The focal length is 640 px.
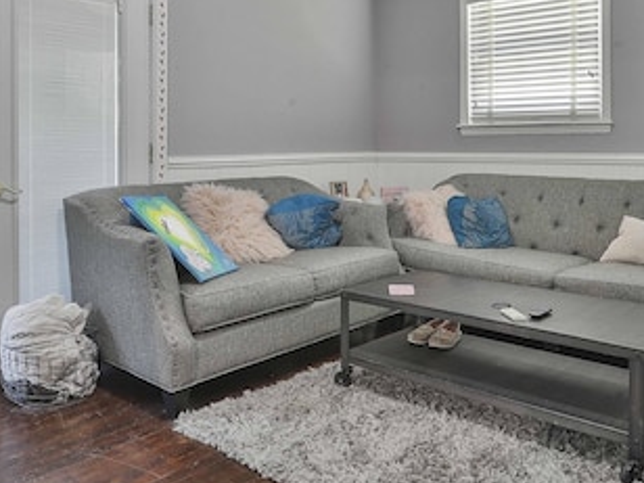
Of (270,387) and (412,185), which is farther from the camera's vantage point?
(412,185)

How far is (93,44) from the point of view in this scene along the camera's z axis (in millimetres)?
3116

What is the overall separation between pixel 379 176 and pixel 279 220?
1675 mm

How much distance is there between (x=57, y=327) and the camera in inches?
109

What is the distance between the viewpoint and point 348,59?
15.4ft

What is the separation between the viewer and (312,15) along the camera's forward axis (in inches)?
171

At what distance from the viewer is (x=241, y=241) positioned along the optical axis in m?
3.24

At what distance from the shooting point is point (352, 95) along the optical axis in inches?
188

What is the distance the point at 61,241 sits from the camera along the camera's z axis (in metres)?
3.13

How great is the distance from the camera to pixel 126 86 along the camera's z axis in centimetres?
327

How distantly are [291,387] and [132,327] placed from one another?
715 mm

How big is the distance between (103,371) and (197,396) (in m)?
0.57

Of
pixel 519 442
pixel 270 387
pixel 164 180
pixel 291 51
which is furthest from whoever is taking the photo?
pixel 291 51

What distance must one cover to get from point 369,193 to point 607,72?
68.0 inches

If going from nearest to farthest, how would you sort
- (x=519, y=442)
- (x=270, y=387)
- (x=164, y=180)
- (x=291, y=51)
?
(x=519, y=442), (x=270, y=387), (x=164, y=180), (x=291, y=51)

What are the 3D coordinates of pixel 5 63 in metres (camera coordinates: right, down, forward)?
(-1.43, -0.81, 2.78)

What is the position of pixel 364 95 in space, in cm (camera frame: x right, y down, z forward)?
(33, -115, 488)

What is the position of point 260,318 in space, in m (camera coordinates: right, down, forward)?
(-0.27, 0.33, 2.88)

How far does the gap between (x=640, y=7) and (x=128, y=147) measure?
10.0 feet

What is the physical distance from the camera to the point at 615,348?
203 cm

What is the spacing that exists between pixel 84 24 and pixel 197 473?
2181mm

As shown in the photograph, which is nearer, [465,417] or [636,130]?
[465,417]

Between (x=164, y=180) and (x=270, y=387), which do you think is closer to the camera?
(x=270, y=387)
